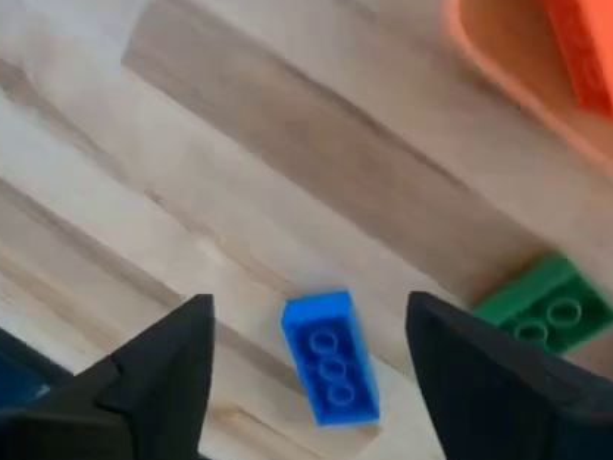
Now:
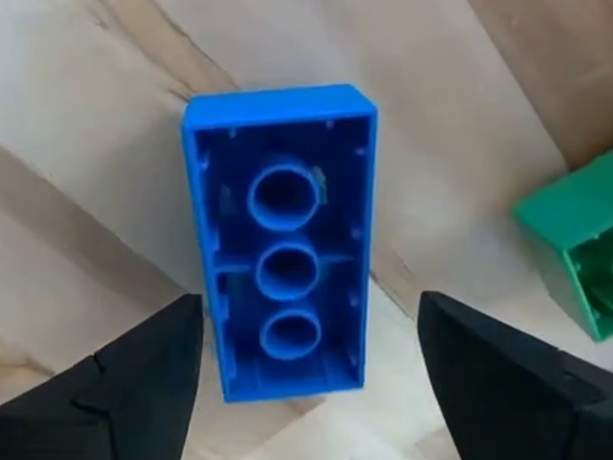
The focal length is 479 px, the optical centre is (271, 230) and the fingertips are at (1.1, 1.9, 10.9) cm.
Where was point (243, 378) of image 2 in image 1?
[324, 413]
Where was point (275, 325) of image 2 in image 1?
[333, 391]
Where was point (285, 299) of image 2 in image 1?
[332, 376]
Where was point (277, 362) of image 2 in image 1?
[337, 407]
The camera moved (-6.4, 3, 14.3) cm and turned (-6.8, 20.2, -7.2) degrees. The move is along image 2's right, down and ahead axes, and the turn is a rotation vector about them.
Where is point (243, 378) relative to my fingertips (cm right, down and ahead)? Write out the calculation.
In image 1: (324, 413)
Lens distortion: small
Corrected for the turn = (324, 413) rotated by (6.8, -20.2, 7.2) degrees = (134, 349)
Disparity in x = 134 − 243 = -109 px
Pixels from centre = 134 − 271 = -137 px
Depth = (focal length × move right − pixels from centre × move ahead) / disparity = (479 × (-6.4) − (-137) × 14.3) / (-109) = (-3065.6 − (-1959.1)) / (-109) = -1106.5 / (-109) = 10.2 cm
Right of the camera = (x − centre x) × depth / focal length = (243 − 271) × 10.2 / 479 = -0.6 cm
Down from the camera = (y − centre y) × depth / focal length = (378 − 230) × 10.2 / 479 = 3.2 cm
Offset = (right, down, depth) − fingertips = (-0.6, 3.2, 10.2) − (1.1, 1.9, 10.9) = (-1.7, 1.3, -0.7) cm
Between the fingers? yes
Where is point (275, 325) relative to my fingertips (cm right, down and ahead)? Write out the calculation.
In image 1: (333, 391)
Lens distortion: small
Corrected for the turn = (333, 391) rotated by (6.8, -20.2, 7.2) degrees = (146, 328)
Disparity in x = 146 − 275 = -129 px
Pixels from centre = 146 − 271 = -125 px
Depth = (focal length × move right − pixels from centre × move ahead) / disparity = (479 × (-6.4) − (-125) × 14.3) / (-129) = (-3065.6 − (-1787.5)) / (-129) = -1278.1 / (-129) = 9.9 cm
Right of the camera = (x − centre x) × depth / focal length = (275 − 271) × 9.9 / 479 = 0.1 cm
Down from the camera = (y − centre y) × depth / focal length = (325 − 230) × 9.9 / 479 = 2.0 cm
Offset = (right, down, depth) − fingertips = (0.1, 2.0, 9.9) − (1.1, 1.9, 10.9) = (-1.0, 0.1, -1.0) cm
Between the fingers? yes
